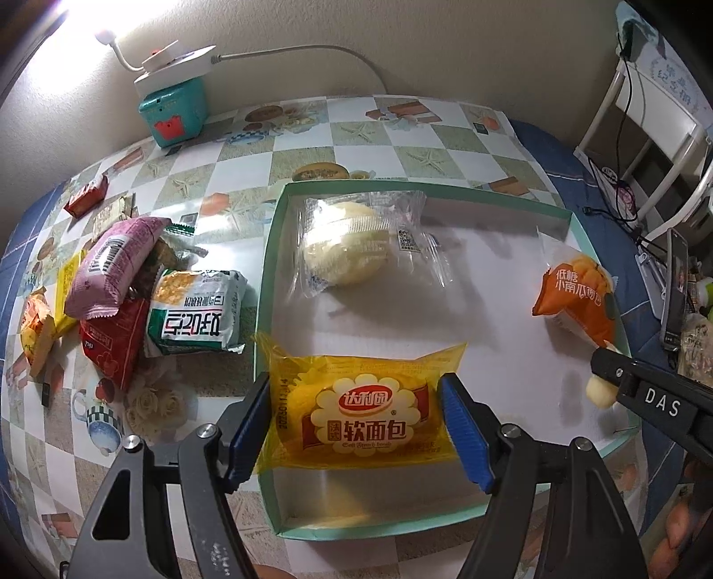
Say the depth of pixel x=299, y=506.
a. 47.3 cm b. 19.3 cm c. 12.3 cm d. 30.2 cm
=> c
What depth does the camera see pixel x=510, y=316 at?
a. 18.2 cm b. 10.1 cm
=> a
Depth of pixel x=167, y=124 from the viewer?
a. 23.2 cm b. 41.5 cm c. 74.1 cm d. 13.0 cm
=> a
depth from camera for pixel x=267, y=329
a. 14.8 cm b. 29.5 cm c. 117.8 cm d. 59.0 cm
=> a
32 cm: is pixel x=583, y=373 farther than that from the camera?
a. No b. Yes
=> a
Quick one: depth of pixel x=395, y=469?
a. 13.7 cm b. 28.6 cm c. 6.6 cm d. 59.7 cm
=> a
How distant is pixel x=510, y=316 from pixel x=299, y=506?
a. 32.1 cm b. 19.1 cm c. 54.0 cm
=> b
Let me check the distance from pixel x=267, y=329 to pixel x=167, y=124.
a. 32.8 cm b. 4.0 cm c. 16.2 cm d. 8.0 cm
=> a
